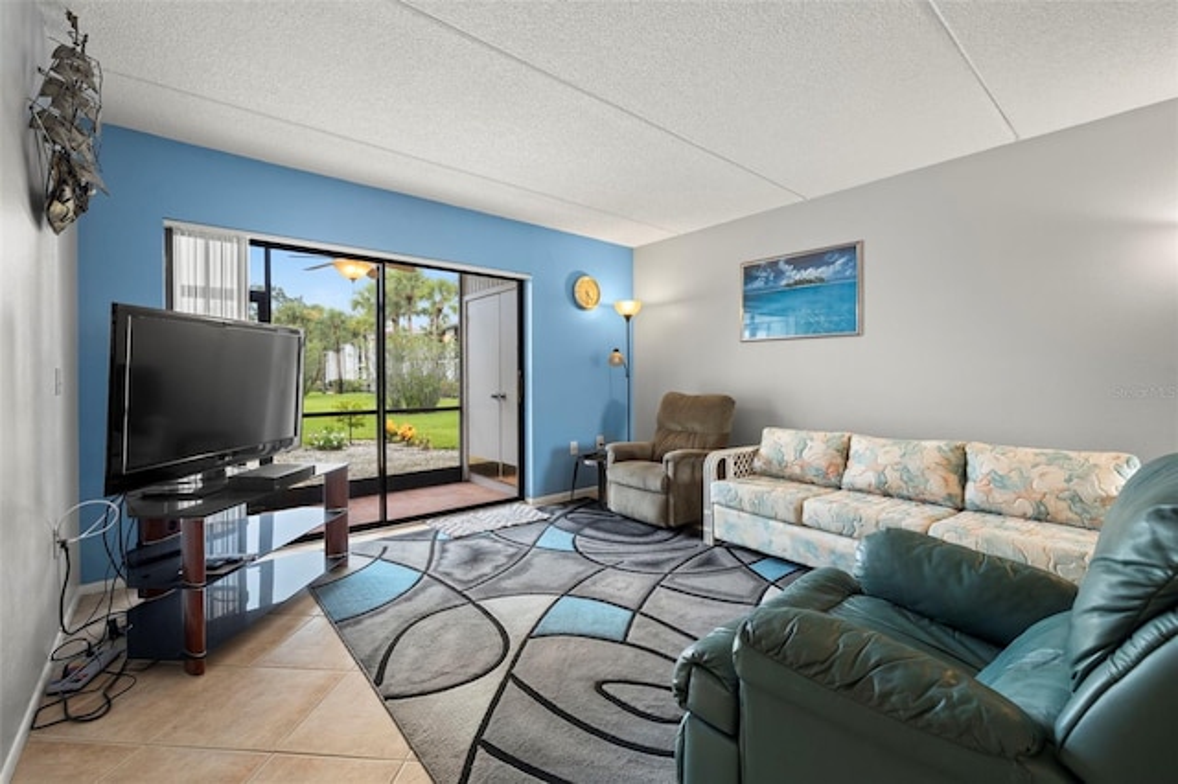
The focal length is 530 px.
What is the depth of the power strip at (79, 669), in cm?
200.6
